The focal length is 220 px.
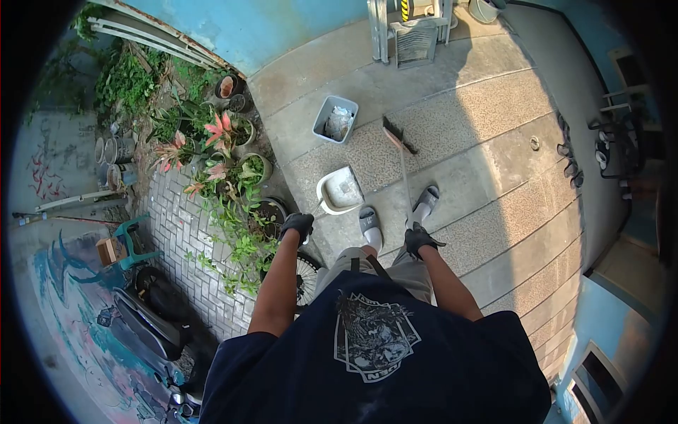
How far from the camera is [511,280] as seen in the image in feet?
4.121

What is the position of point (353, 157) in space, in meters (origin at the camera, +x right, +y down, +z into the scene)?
(0.080, -0.357, 1.318)

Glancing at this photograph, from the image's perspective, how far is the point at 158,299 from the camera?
1.358m

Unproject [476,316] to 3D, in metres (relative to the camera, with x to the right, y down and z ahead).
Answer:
(0.269, 0.201, 0.336)

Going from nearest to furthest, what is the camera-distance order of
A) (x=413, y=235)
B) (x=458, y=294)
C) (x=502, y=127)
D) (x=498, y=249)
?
(x=458, y=294), (x=413, y=235), (x=502, y=127), (x=498, y=249)

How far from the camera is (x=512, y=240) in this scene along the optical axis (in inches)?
48.42

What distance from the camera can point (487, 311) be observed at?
138.8 centimetres

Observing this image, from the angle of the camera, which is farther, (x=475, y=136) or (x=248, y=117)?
(x=248, y=117)

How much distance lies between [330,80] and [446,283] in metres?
1.390

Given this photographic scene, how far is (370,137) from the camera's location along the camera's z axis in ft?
4.239

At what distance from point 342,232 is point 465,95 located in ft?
4.150

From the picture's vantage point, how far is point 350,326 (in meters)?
0.322

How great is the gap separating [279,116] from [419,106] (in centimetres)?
93.3

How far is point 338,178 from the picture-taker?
52.44 inches

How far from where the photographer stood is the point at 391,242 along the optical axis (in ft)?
4.472

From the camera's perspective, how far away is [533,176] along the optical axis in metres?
1.119

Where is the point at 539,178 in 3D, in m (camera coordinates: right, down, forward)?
(1.502, -0.273, 1.102)

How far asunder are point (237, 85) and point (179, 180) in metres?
1.052

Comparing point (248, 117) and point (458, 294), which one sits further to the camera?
point (248, 117)

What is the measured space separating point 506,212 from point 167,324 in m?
2.946

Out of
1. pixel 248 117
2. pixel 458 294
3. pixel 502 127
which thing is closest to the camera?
pixel 458 294

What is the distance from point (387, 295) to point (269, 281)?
25.4 centimetres

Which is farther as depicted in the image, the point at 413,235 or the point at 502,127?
the point at 502,127
